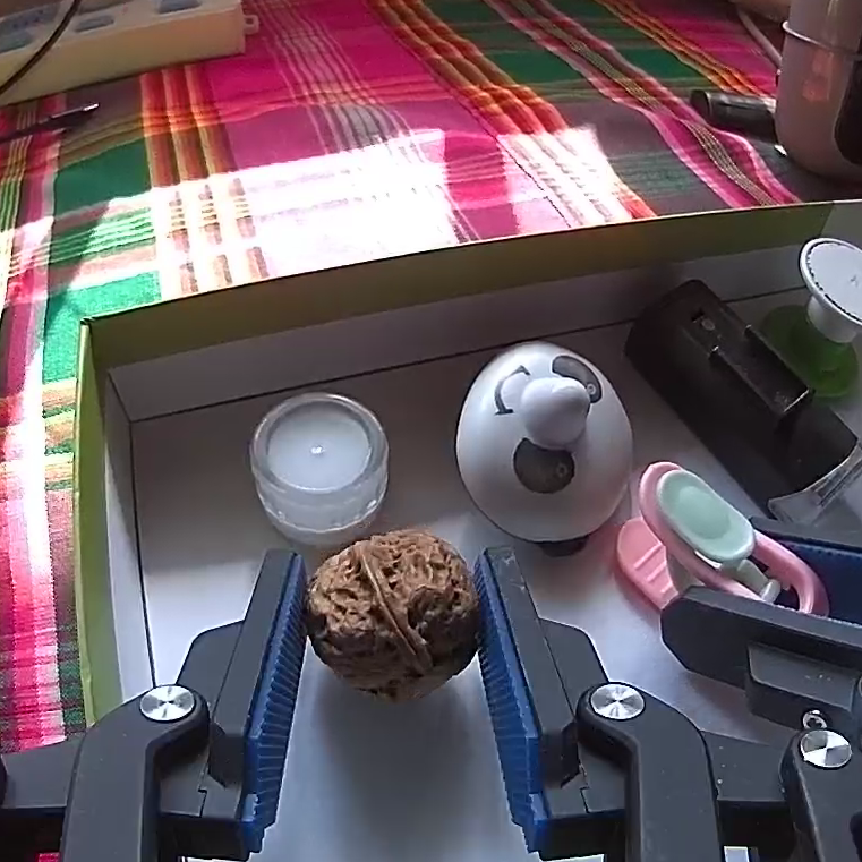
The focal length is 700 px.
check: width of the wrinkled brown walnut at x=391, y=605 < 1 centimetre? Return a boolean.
false

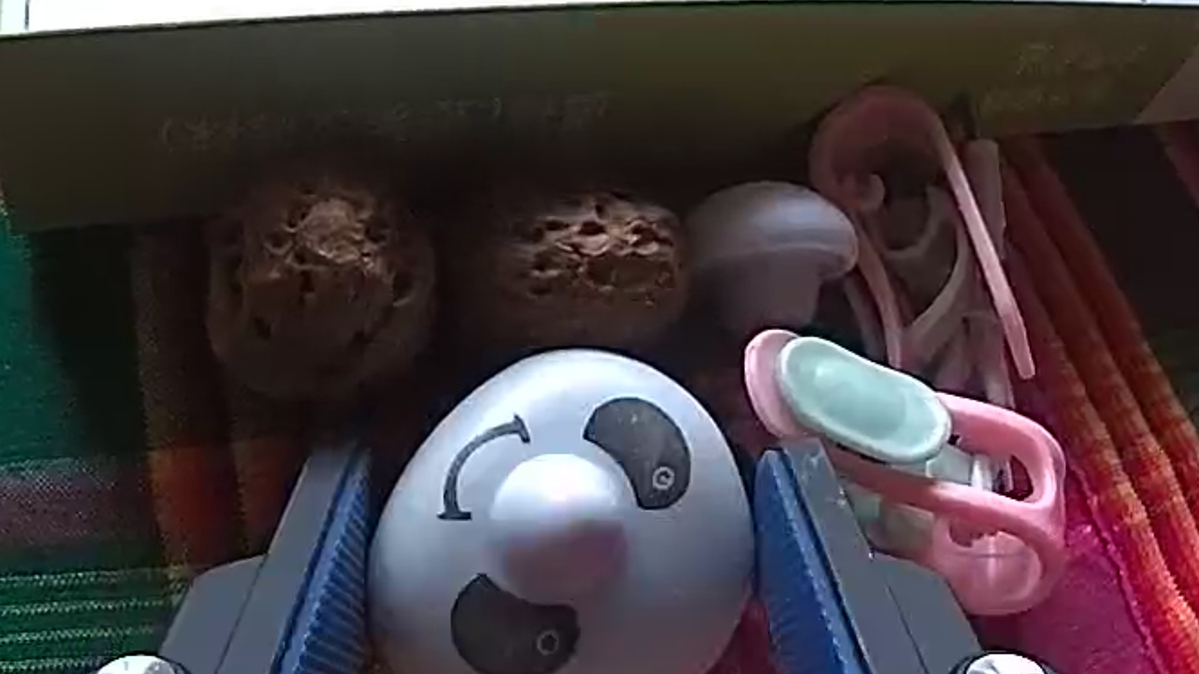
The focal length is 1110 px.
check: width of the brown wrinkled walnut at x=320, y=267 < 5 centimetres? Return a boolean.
true

